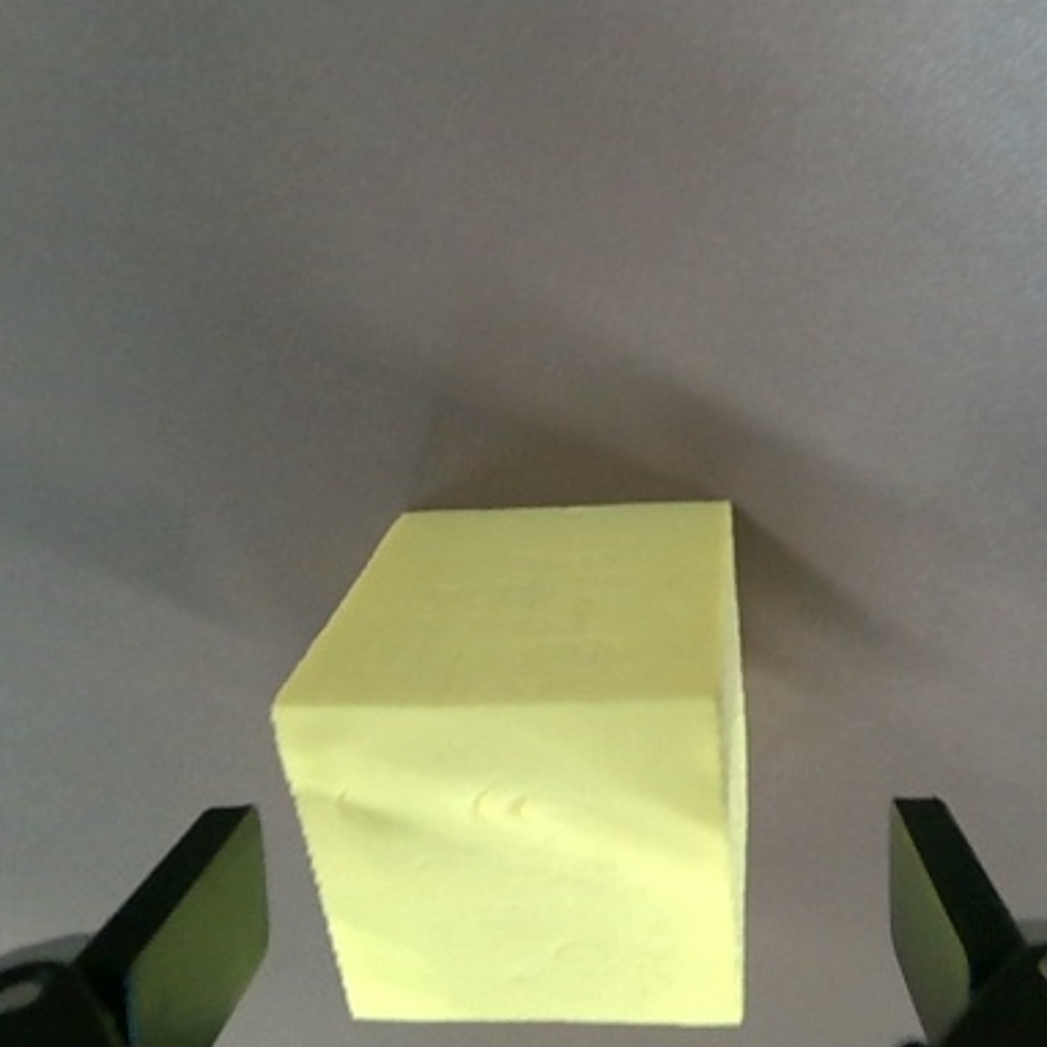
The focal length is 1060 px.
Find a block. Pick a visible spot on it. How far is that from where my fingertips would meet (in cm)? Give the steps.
Where the fingertips would meet: at (578, 820), depth ≈ 16.4 cm
Block: at (511, 724), depth ≈ 14.4 cm
Forward = object depth - fingertip depth = 14.4 - 16.4 = -2.0 cm
Right of the fingertips ≈ -0.8 cm
Down from the fingertips ≈ -2.0 cm
Distance = sqrt(forward^2 + right^2 + down^2) = sqrt((-2.0)^2 + (-0.8)^2 + (-2.0)^2) = 2.9 cm
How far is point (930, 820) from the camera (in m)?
0.141
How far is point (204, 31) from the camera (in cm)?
17.1
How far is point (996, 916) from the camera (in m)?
0.117
